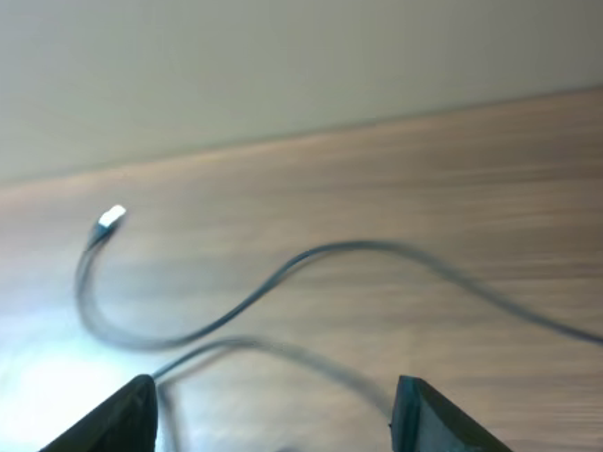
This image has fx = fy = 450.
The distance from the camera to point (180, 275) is 517 mm.
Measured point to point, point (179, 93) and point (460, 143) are 352 mm apart.
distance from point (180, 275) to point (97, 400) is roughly 156 mm
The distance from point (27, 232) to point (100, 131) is 180 mm.
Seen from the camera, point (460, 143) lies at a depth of 543 mm.
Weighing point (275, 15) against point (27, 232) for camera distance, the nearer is point (275, 15).
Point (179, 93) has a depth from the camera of 567 mm.
